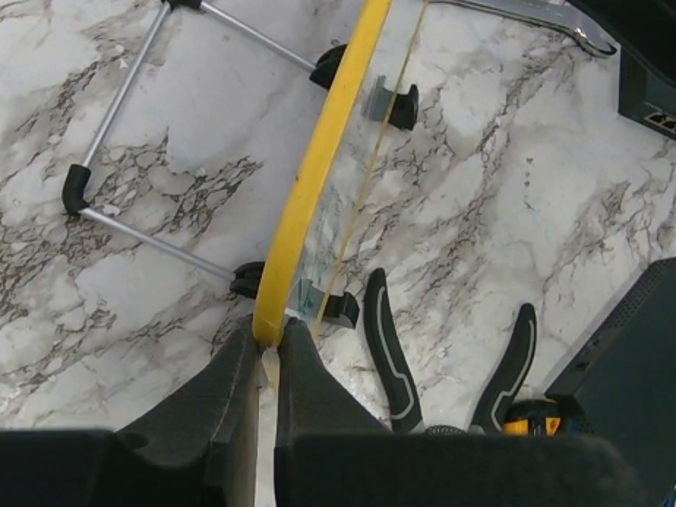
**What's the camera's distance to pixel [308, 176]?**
Close to 11 cm.

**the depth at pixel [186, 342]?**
That's 30 cm.

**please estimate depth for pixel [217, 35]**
34 cm.

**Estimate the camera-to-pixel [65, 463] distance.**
Somewhere near 3 cm.

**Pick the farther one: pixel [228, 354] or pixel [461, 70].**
That's pixel [461, 70].

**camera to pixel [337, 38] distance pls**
Looks like 38 cm.

